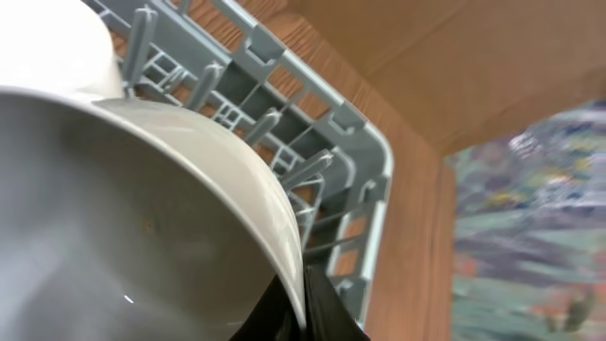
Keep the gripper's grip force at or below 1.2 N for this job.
Input: Which one's further back, the rack at [355, 128] or the point at [142, 238]? Tell me briefly.
Output: The rack.
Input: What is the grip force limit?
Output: 1.2 N
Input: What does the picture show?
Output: A close-up of a smooth, rounded, pale grey dish at a black gripper, with a grey rack on a brown surface behind it and a blurry multicoloured area at the right.
Input: Measure the straight-line distance from the rack at [355, 128] to the point at [142, 238]. Answer in a sentence.
Output: My estimate is 198 millimeters.
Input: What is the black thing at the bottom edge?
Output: Part of the gripper
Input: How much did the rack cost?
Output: The photo can't show what the rack cost.
